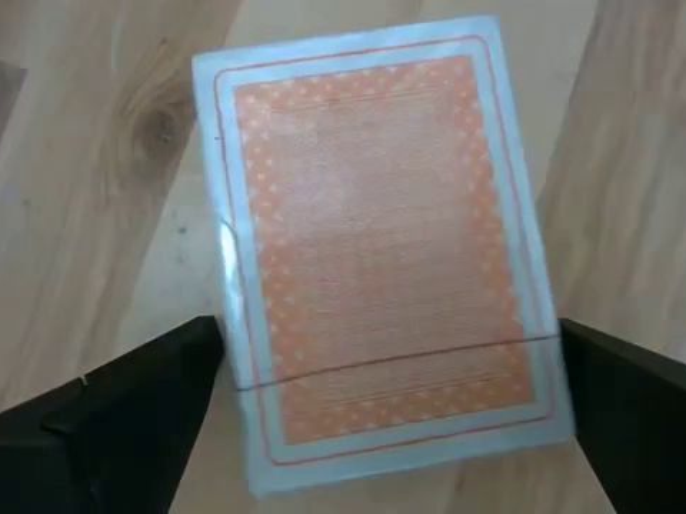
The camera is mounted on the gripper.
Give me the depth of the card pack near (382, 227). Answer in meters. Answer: ~0.097 meters
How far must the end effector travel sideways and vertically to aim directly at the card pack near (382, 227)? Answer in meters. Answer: left 0.002 meters; up 0.029 meters
